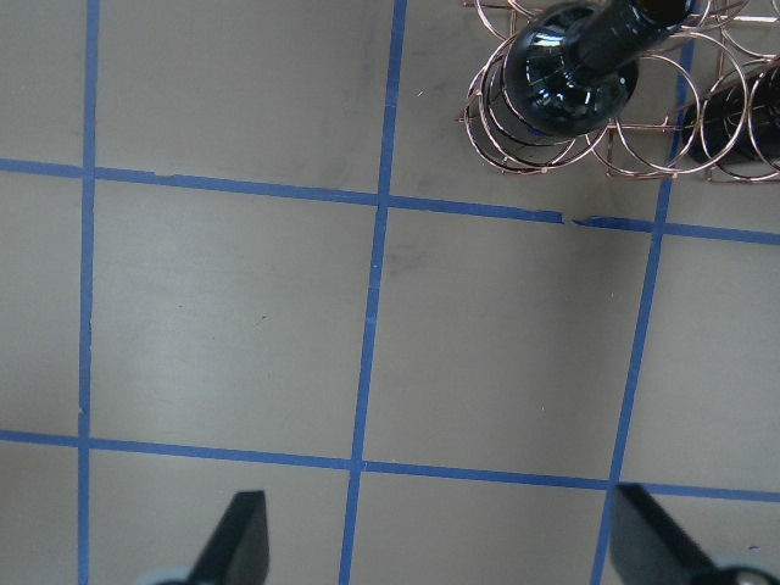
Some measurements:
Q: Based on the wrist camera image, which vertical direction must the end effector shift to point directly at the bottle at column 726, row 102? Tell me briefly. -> Up in the wrist-cam view.
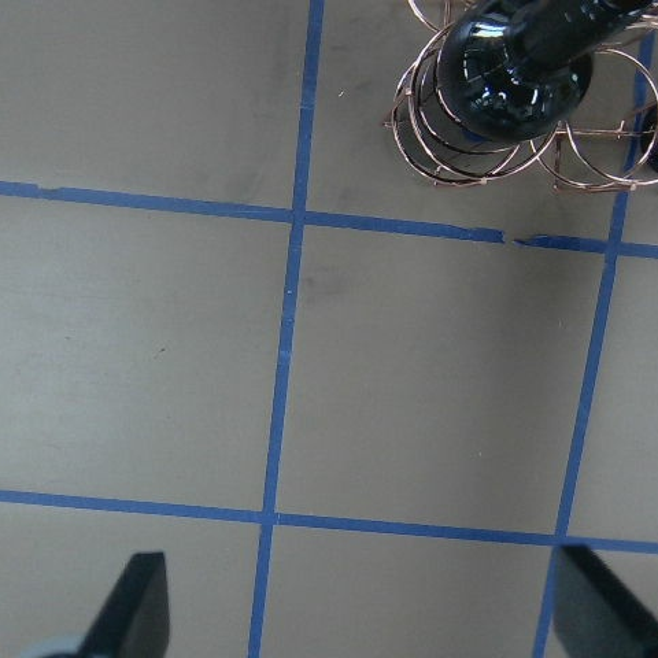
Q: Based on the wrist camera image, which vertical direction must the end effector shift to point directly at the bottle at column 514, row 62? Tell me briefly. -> Up in the wrist-cam view.
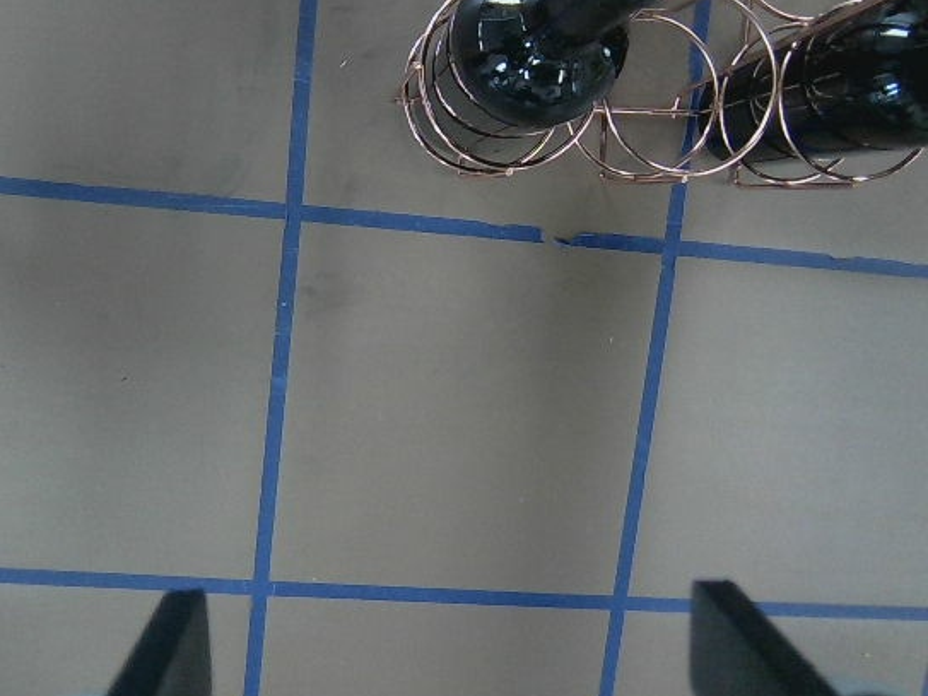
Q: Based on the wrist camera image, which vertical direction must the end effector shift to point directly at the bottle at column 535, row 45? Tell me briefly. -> Up in the wrist-cam view.
